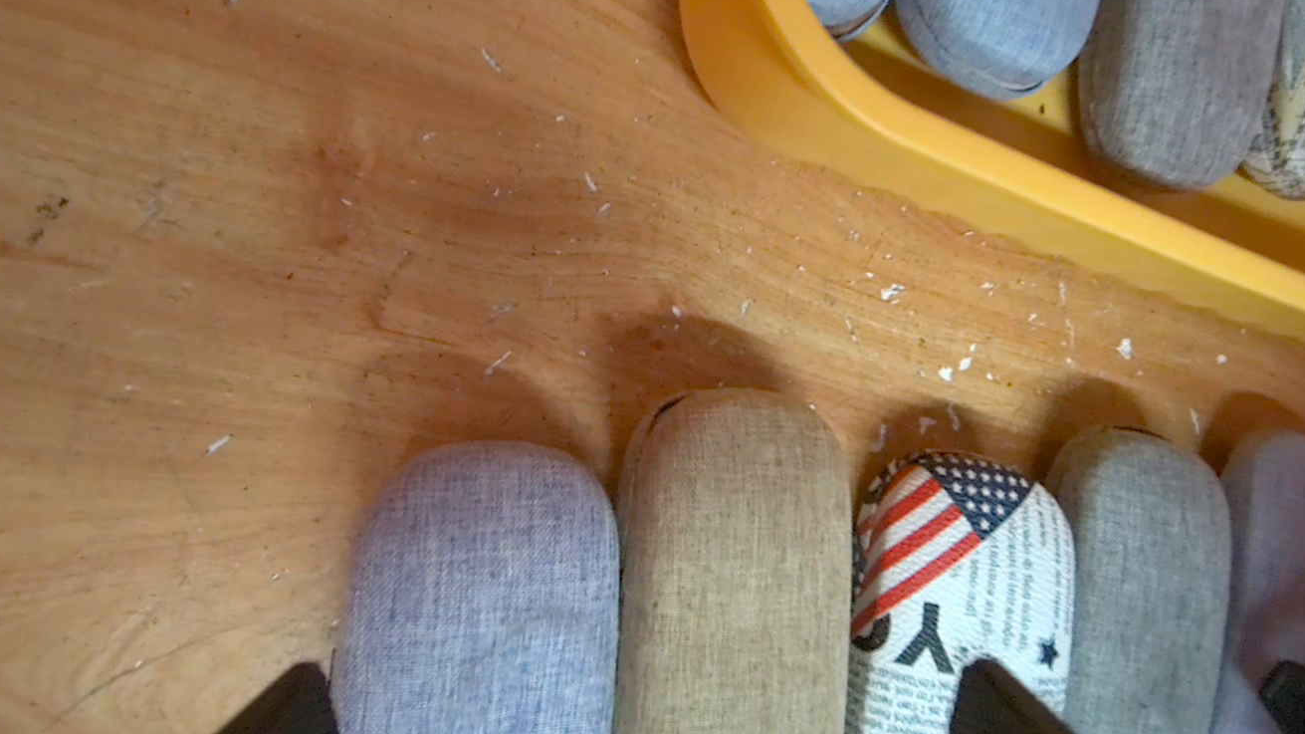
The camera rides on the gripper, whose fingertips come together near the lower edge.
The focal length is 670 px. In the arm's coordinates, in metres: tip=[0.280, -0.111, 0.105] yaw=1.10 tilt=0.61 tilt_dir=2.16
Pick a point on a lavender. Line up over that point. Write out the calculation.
Lavender: pixel (476, 670)
Going straight down, the gripper lands at: (551, 574)
Gap right in the image: about -0.017 m
Gap up in the image: about -0.017 m
Image right, in the arm's axes = (cos(yaw), sin(yaw)) = (cos(1.10), sin(1.10)) = (0.454, 0.891)
Image up, in the arm's axes = (-sin(yaw), cos(yaw)) = (-0.891, 0.454)
Move = gap right * image right + gap up * image up = -0.017 * (0.454, 0.891) + (-0.017) * (-0.891, 0.454) = (0.007, -0.023) m
New position = tip + move = (0.280, -0.111) + (0.007, -0.023) = (0.287, -0.134) m
Distance to move = sqrt(0.007^2 + (-0.023)^2) = 0.024 m
Lined up before moving (within 0.02 m)? 0.024 >= 0.02, so no
